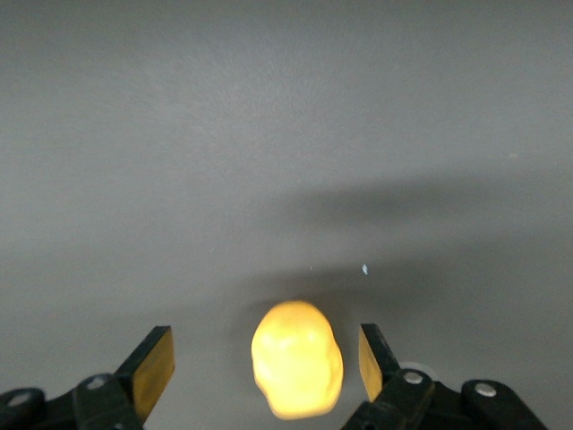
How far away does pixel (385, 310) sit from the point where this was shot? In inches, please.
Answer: Roughly 11.4 inches
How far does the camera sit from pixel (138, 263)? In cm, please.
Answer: Roughly 29.3 centimetres
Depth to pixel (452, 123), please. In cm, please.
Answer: Roughly 25.9 centimetres
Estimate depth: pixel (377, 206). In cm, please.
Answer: Roughly 27.3 centimetres
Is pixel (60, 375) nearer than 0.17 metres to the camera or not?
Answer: No
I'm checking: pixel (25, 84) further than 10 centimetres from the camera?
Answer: Yes
